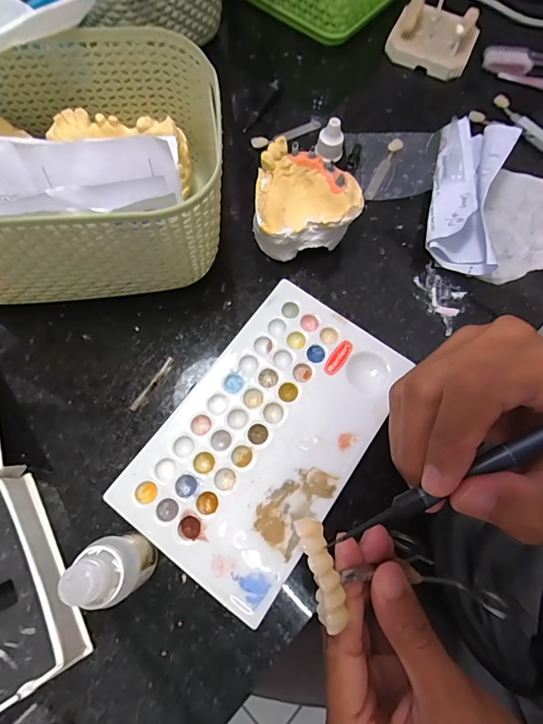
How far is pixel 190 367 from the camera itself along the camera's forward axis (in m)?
0.232

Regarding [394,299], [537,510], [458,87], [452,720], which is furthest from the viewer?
[458,87]

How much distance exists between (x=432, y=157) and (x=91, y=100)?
224 mm

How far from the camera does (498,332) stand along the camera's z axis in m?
0.167

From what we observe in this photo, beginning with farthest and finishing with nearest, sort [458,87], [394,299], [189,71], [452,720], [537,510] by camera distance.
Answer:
[458,87] > [394,299] > [189,71] > [452,720] > [537,510]

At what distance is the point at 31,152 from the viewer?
0.573 feet

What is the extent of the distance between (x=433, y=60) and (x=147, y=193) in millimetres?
284

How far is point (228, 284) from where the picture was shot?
24.9cm

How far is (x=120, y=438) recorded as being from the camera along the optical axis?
21.8 centimetres

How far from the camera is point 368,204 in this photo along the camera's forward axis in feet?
0.898

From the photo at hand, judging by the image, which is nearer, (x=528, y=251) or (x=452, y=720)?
(x=452, y=720)

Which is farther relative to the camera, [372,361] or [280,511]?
[372,361]

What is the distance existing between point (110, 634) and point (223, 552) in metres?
0.063

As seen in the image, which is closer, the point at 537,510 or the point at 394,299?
the point at 537,510

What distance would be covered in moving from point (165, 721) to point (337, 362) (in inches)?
7.17

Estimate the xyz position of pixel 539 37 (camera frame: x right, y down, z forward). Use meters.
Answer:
(0.251, -0.304, 0.358)

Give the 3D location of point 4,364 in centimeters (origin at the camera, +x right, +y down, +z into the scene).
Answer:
(-15.1, 0.1, 22.9)

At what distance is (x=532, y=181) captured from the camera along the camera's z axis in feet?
0.924

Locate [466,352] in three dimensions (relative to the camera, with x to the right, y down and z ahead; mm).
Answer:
(78, -4, 160)

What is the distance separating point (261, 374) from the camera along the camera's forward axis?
22.4cm

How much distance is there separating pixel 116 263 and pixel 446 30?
0.337m

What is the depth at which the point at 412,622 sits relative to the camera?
17.6cm

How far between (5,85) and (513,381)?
0.944 feet
